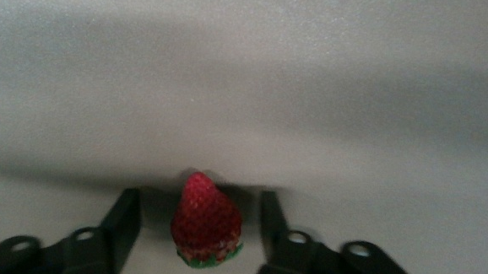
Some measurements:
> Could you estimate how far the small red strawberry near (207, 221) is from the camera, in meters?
0.135 m
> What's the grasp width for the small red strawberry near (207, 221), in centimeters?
3.0 cm
